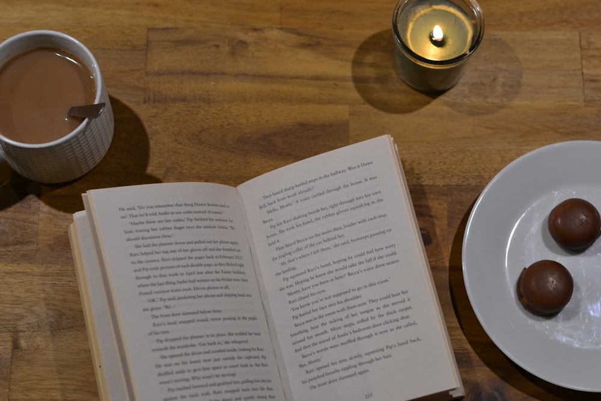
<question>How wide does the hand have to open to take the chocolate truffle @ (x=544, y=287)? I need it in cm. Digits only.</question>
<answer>4.2</answer>
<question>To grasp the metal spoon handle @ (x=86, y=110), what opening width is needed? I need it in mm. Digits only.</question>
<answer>10</answer>
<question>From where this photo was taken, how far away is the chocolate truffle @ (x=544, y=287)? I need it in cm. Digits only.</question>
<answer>74.0</answer>
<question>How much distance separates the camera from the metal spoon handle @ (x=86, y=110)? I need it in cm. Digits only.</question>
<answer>74.2</answer>
